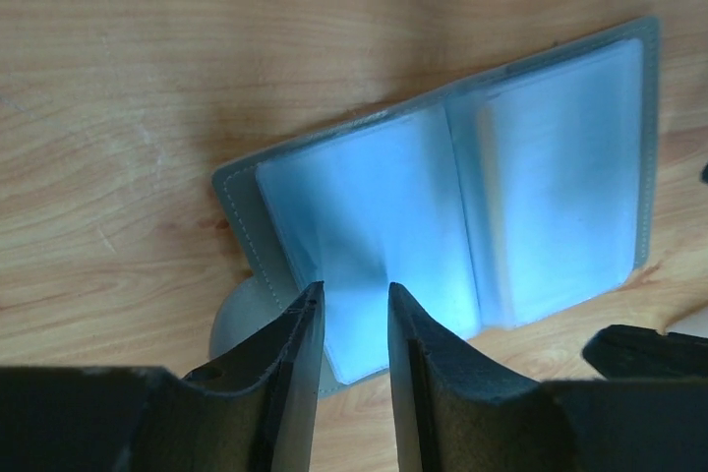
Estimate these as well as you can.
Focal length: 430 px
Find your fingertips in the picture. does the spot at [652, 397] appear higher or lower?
lower
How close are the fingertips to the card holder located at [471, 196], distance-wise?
5 cm
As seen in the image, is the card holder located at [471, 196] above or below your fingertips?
above
